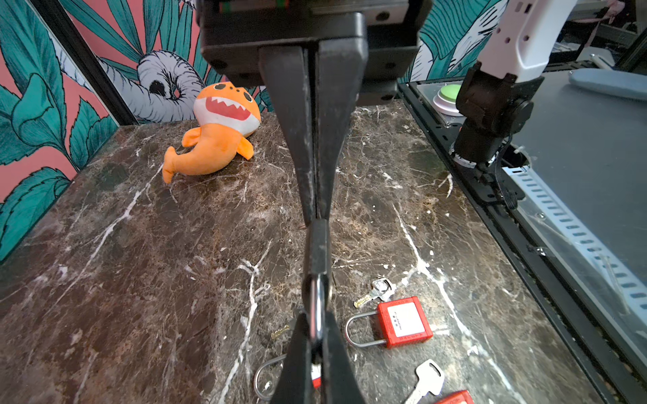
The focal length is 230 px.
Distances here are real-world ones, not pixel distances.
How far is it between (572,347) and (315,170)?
1.085 ft

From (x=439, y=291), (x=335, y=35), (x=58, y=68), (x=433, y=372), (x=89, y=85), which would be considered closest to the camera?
(x=335, y=35)

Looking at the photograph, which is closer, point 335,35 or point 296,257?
point 335,35

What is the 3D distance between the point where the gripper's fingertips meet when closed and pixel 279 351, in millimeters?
188

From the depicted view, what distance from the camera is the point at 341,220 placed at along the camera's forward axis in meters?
0.349

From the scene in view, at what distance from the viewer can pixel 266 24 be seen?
0.089 m

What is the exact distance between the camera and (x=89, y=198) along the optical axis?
408 mm

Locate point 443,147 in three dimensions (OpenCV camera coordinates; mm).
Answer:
(243, -84, 434)

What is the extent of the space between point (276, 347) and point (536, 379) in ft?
0.843

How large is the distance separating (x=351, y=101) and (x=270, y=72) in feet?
0.113

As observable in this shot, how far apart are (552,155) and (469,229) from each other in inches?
9.85

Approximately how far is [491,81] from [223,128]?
424 millimetres

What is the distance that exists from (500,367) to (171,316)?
14.21 inches

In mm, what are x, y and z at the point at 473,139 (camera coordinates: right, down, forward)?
(254, -84, 367)

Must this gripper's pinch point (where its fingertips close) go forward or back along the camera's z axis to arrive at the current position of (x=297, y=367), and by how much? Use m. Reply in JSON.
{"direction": "back", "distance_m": 0.029}

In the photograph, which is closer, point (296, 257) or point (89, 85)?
point (296, 257)

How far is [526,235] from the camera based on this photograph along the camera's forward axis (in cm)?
31.6

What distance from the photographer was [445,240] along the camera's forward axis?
31.7 cm

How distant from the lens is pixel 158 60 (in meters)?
0.538

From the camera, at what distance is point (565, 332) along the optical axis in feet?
0.789

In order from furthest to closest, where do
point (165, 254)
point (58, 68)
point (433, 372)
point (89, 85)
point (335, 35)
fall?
point (89, 85) > point (58, 68) > point (165, 254) > point (433, 372) > point (335, 35)

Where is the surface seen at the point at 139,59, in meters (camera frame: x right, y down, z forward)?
(-0.419, -0.298, 0.535)

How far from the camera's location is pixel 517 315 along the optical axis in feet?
0.832

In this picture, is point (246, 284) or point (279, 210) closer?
point (246, 284)

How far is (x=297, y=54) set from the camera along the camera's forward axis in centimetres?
9.0

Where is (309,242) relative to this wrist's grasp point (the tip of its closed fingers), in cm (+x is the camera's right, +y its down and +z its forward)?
(-0.2, -3.2, 0.4)

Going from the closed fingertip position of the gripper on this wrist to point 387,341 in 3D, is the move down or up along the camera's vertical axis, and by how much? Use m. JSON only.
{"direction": "down", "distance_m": 0.090}
